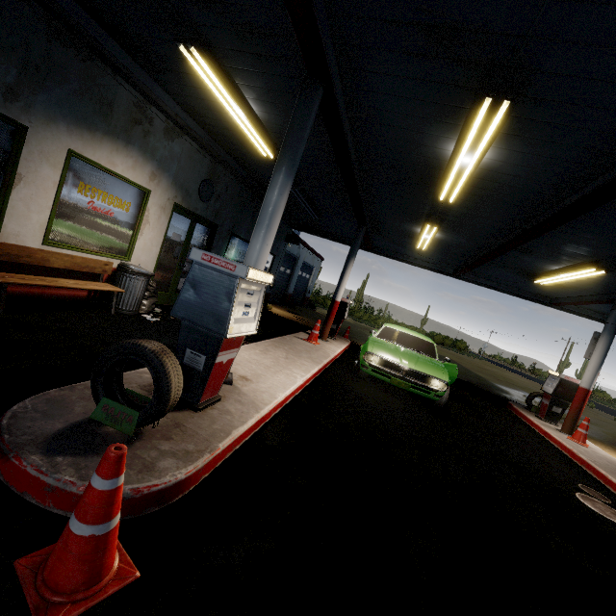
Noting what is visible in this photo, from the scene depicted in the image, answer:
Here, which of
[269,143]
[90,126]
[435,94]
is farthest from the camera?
[269,143]

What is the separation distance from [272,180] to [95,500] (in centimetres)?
347

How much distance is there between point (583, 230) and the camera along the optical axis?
18.2 feet

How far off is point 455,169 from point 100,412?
207 inches

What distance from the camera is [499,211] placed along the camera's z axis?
596 centimetres

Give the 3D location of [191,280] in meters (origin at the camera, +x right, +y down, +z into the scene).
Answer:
(-1.12, -0.26, 2.96)

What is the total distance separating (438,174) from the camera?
5367mm

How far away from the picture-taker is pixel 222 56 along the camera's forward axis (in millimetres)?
4199

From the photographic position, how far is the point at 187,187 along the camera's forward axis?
7.43 m

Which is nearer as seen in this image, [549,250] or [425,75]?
[425,75]

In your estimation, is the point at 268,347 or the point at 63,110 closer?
the point at 63,110

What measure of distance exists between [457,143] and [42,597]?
5.71 m

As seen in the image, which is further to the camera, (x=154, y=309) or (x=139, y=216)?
(x=154, y=309)

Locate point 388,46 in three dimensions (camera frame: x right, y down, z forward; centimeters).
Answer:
(82, -266, 314)

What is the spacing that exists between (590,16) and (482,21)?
0.74m

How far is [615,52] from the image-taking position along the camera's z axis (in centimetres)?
246

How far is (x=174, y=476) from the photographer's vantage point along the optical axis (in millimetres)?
2129

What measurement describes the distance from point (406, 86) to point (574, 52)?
1.54 m

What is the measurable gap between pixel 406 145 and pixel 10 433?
220 inches

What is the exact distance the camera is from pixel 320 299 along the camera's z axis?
4816 centimetres

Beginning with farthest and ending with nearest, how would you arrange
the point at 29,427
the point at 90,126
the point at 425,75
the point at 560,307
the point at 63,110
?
the point at 560,307 > the point at 90,126 > the point at 63,110 > the point at 425,75 > the point at 29,427

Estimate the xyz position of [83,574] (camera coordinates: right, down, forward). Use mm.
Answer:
(-1058, 1253, 1450)

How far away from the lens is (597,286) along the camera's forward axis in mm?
8422
